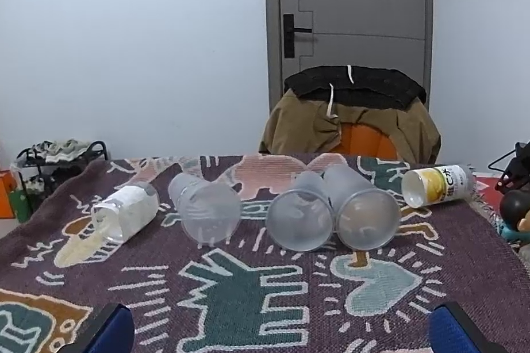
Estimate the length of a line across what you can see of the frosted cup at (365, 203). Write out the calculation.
True span ≈ 8.0 cm
Edge pixels: (333, 211), (394, 197)
Apparent span = sqrt((394 - 333)^2 + (211 - 197)^2) = 63 px
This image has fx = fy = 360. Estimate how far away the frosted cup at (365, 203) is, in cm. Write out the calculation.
Distance = focal length * true span / apparent span = 360 * 8.0 / 63 = 45.7 cm
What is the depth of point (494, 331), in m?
0.30
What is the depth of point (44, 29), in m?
1.64
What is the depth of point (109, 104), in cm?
187.9
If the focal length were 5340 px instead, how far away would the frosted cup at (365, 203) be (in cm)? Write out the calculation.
Distance = focal length * true span / apparent span = 5340 * 8.0 / 63 = 678.1 cm
